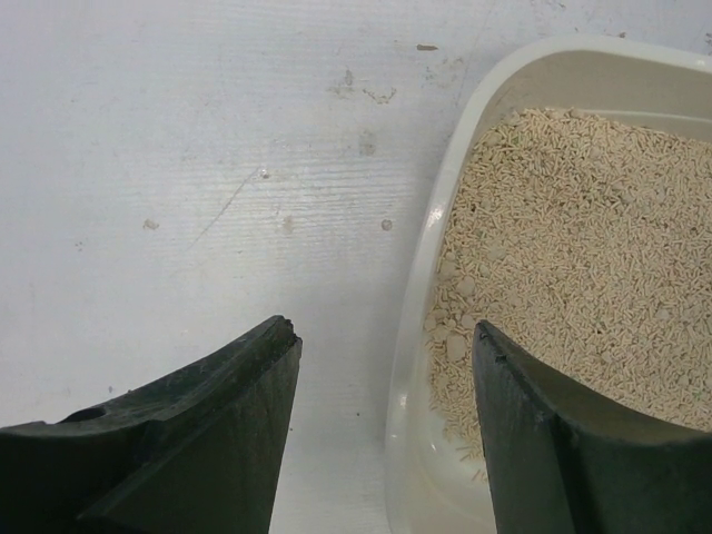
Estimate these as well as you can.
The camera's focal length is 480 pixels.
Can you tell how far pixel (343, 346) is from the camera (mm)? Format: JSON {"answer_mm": 290}
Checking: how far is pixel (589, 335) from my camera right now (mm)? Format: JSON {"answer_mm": 285}
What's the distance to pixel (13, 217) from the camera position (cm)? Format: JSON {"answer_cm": 28.8}
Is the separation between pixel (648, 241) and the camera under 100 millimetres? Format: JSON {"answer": false}
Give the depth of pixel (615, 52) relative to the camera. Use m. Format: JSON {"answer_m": 0.214}
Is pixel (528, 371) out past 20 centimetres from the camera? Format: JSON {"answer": false}
